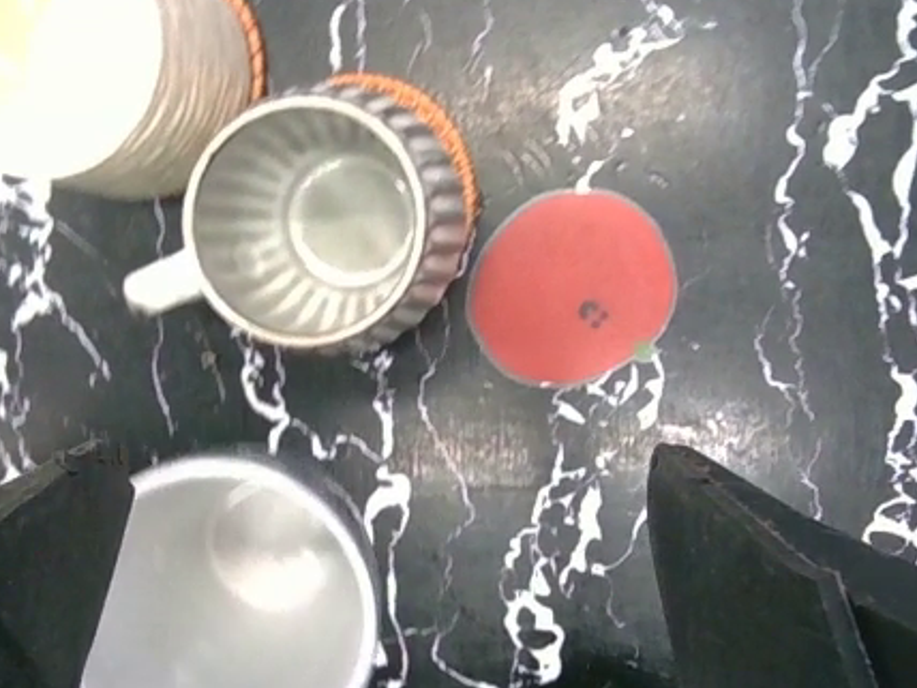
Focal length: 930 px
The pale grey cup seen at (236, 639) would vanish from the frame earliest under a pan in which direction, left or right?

Right

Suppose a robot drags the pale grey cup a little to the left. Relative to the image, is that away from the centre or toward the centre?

Away from the centre

